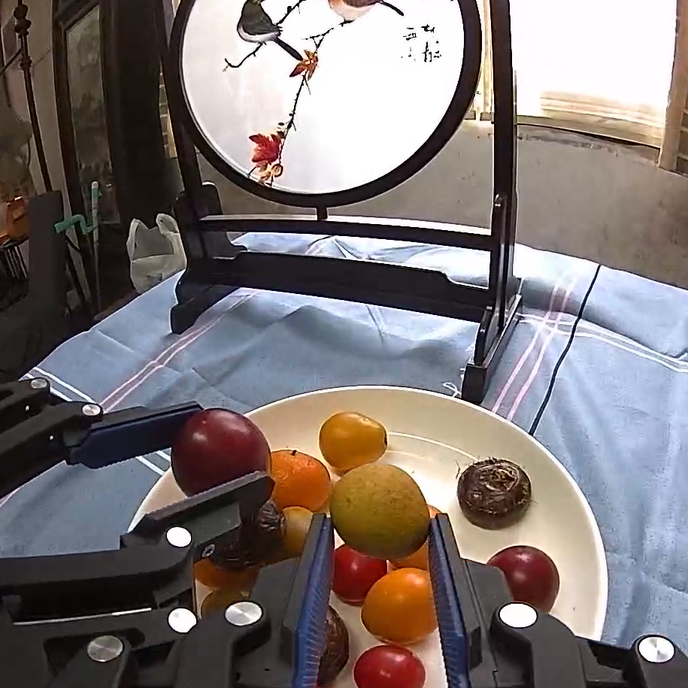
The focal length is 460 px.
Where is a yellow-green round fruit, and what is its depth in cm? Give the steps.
Position in the image: (377, 504)
Opposite edges: (330, 512), (428, 512)
Span in pixels = 428 − 330 = 98 px
Real span ≈ 2.6 cm
Distance = focal length × real span ÷ span in pixels = 460 × 2.6 ÷ 98 = 12.2 cm
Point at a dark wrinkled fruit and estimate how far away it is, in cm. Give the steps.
Position in the image: (493, 487)
Opposite edges: (457, 493), (531, 493)
Span in pixels = 531 − 457 = 74 px
Real span ≈ 4.2 cm
Distance = focal length × real span ÷ span in pixels = 460 × 4.2 ÷ 74 = 26.1 cm
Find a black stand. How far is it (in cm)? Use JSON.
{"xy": [222, 266], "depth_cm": 49.9}
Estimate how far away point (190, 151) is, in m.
0.42
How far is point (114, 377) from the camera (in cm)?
41.3
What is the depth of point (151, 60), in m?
1.05
